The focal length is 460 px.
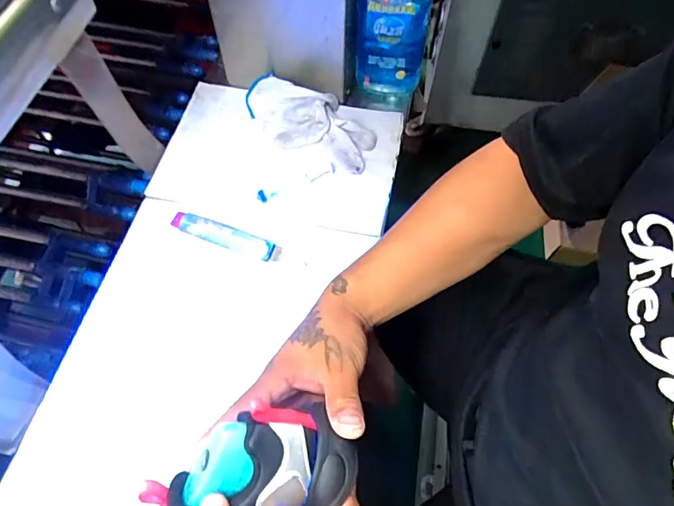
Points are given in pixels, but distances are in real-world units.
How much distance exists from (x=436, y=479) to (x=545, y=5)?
3.490 feet

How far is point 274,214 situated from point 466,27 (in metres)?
1.00

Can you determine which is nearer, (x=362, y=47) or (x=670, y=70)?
(x=670, y=70)

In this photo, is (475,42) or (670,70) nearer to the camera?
(670,70)

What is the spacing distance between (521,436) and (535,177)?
0.734 feet

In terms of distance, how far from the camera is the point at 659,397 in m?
0.24

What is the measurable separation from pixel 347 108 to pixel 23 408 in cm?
50.5

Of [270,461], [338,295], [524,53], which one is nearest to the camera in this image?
[270,461]

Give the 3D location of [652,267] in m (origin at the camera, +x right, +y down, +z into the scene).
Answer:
(0.174, 0.008, 0.253)

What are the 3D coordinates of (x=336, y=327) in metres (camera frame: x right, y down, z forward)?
(0.000, 0.059, 0.368)

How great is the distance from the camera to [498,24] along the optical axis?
3.647 ft

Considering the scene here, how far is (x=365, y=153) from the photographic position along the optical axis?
0.59 m

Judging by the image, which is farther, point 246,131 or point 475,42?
point 475,42

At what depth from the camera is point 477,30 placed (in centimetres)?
125.5

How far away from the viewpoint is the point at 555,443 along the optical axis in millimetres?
313

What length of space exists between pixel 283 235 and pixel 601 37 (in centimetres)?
105.4

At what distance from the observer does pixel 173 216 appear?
55.1cm

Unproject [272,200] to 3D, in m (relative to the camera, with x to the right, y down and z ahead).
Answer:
(-0.077, -0.063, 0.550)

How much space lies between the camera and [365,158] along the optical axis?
0.59 meters

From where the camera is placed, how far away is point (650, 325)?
0.785 ft

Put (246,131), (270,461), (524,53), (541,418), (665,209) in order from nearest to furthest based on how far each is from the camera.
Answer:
(665,209)
(270,461)
(541,418)
(246,131)
(524,53)

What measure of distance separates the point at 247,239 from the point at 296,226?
5.8 cm

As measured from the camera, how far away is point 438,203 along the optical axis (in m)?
0.40
